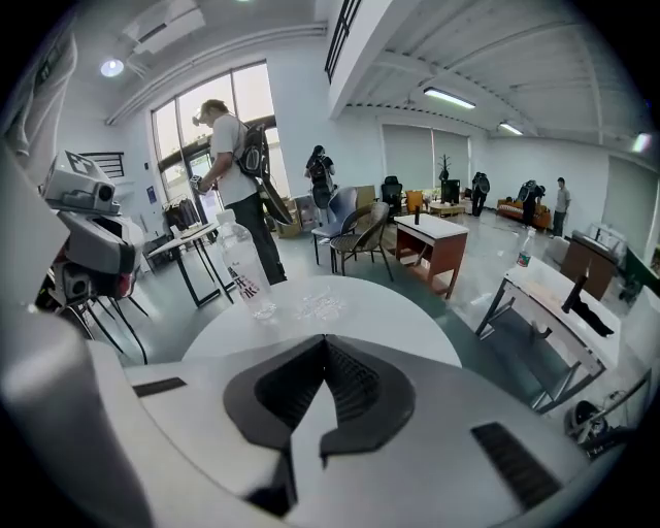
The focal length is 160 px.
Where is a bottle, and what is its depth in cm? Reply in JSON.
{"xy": [245, 270], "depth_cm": 25.9}
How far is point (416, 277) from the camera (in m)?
1.395
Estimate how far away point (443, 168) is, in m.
3.362
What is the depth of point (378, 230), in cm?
117.4
